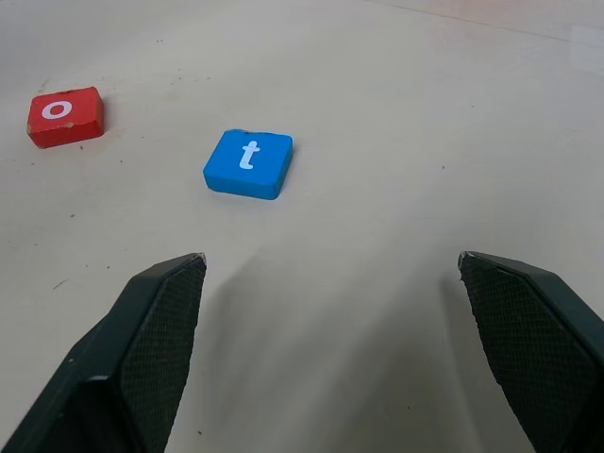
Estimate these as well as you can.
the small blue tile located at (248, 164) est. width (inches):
1.2
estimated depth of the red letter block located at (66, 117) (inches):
6.6
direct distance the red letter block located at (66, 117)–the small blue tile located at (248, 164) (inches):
3.7
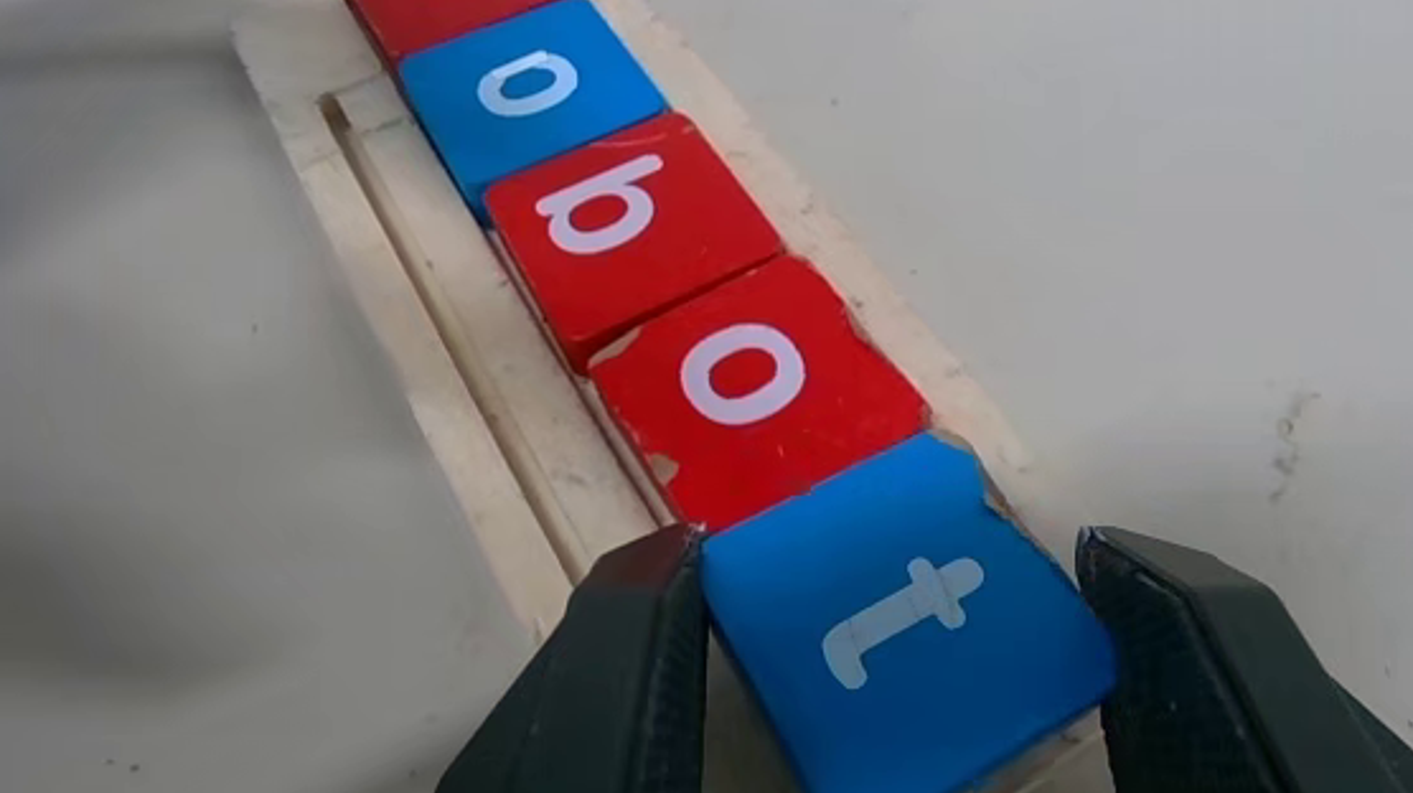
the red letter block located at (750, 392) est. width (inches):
1.2
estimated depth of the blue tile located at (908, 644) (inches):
3.8
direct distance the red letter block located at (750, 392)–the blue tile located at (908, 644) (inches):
1.4
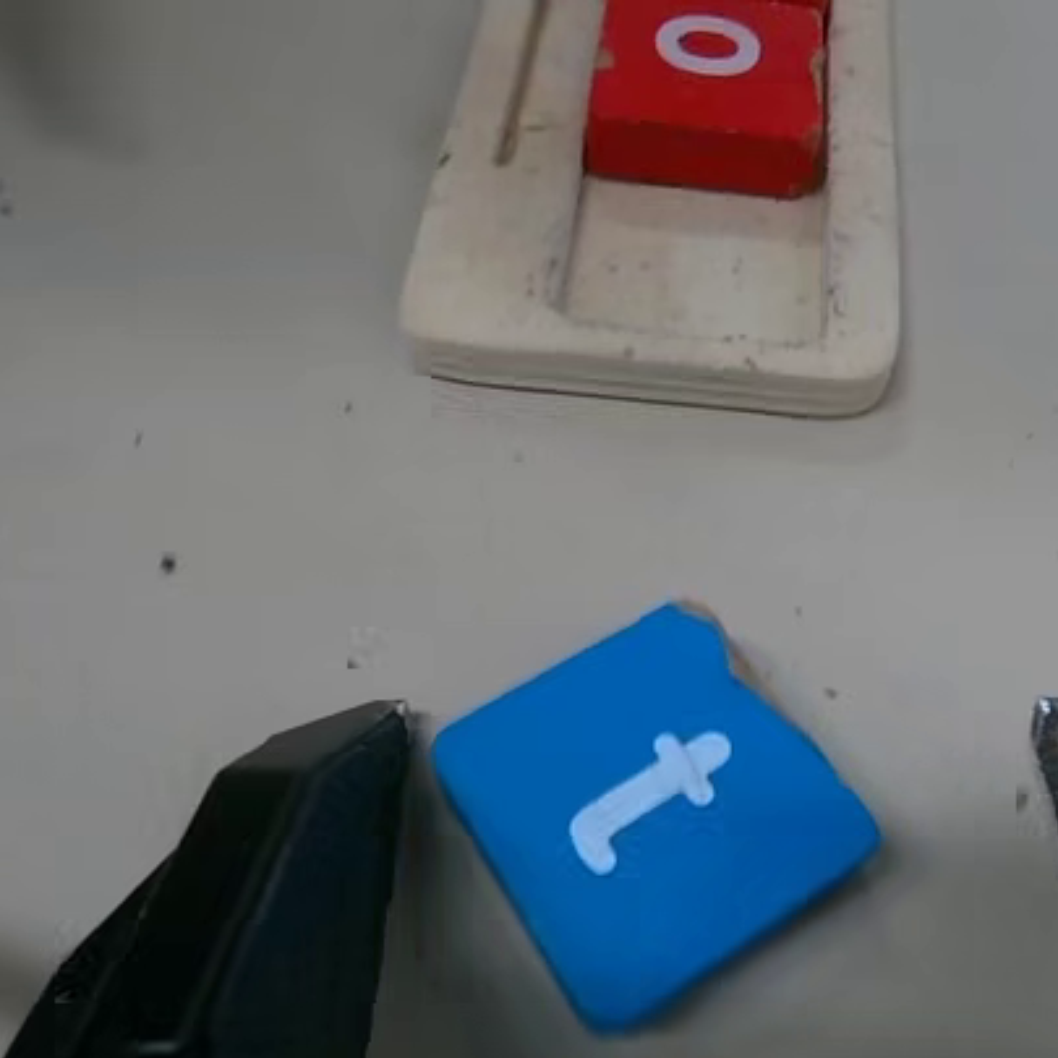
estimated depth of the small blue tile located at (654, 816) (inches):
3.5
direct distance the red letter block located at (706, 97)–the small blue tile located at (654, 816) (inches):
3.7
